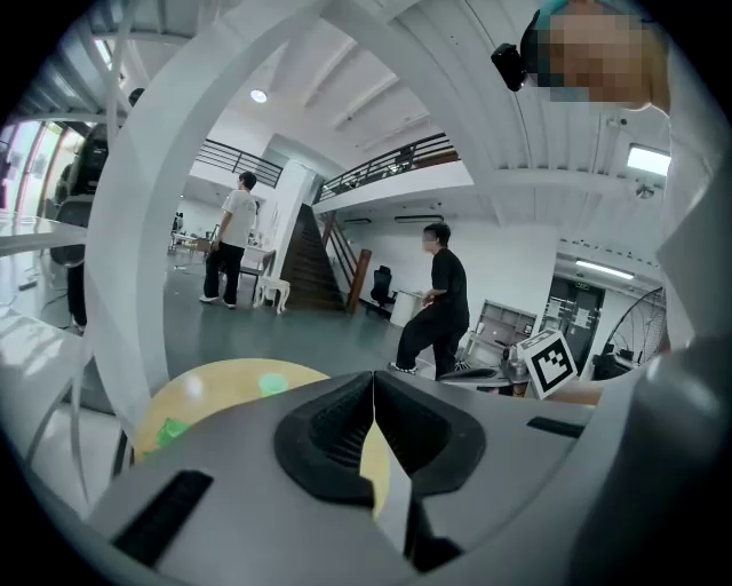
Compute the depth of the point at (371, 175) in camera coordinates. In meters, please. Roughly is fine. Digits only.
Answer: 4.17
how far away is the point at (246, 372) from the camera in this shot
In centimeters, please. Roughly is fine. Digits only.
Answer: 48
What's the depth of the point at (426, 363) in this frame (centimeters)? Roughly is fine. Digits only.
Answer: 210
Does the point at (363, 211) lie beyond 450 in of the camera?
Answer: no
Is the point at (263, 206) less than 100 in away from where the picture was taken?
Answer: no
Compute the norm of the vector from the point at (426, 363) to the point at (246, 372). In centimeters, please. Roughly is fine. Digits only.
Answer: 212
